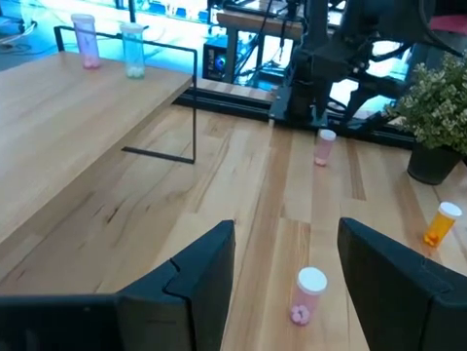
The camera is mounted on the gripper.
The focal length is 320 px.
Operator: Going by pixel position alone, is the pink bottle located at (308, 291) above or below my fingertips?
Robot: Below.
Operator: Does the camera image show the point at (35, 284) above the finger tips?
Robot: No.
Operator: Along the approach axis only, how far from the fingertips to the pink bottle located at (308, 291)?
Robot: 13.3 cm.
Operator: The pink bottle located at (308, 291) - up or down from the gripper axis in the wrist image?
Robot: Down.
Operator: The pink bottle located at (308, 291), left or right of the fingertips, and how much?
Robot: 3.6 cm right.
